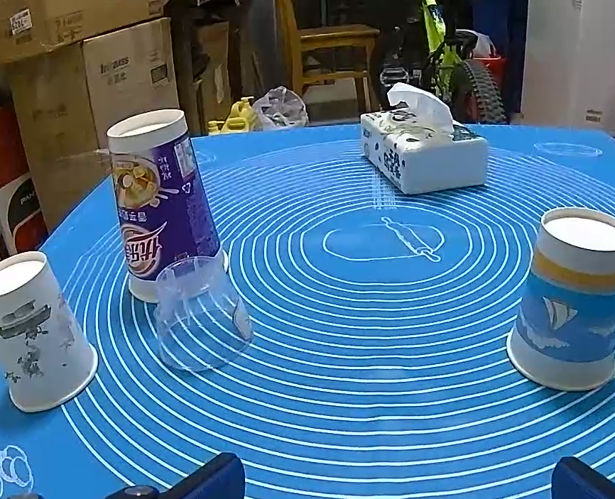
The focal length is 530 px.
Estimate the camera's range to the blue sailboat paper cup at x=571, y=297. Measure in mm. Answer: It's roughly 238 millimeters from the lens.
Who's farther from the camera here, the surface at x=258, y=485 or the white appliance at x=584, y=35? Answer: The white appliance at x=584, y=35 is further away.
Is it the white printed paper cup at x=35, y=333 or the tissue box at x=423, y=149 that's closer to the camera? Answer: The white printed paper cup is closer.
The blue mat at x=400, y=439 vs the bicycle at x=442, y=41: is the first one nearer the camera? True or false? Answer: true
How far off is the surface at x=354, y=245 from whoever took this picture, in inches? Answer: Around 16.5 inches.
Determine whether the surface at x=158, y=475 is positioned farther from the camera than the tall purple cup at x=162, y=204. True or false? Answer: false
